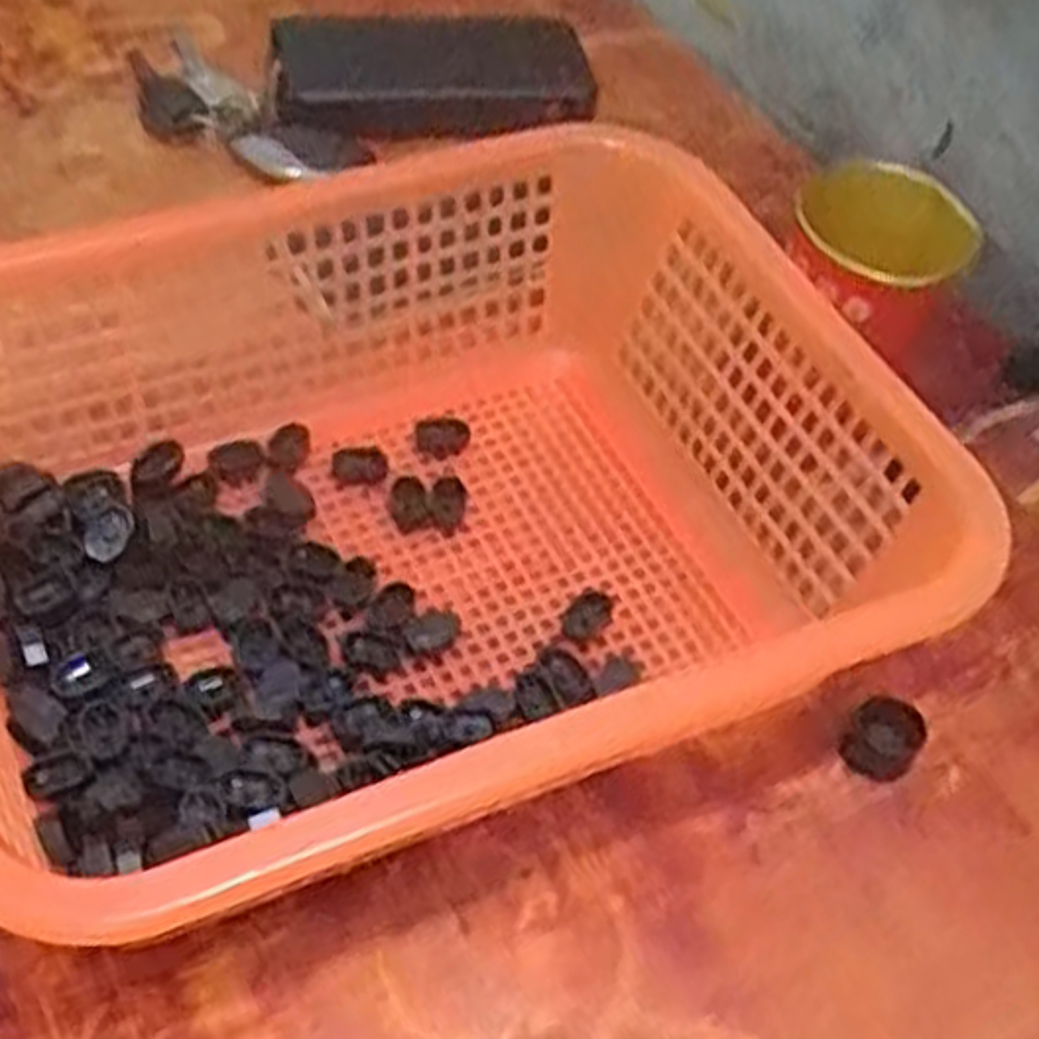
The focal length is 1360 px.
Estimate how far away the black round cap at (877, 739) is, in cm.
48.2
